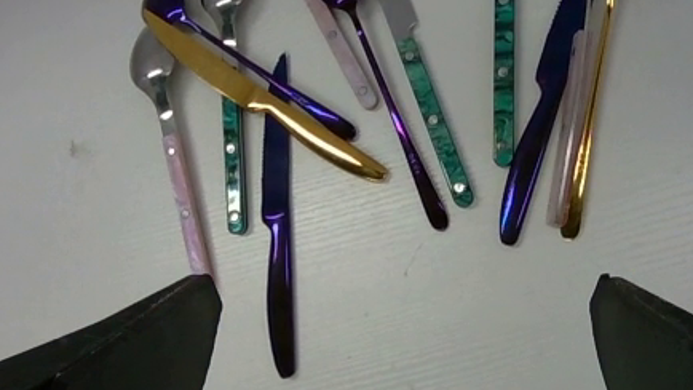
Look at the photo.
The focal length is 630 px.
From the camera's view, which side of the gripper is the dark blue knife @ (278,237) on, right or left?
left
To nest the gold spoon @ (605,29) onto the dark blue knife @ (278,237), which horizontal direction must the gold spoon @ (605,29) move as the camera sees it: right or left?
left
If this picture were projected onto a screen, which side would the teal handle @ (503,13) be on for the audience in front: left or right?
right
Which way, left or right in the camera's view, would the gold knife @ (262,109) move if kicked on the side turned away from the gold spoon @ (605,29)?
right
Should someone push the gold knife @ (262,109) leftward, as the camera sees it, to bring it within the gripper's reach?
no
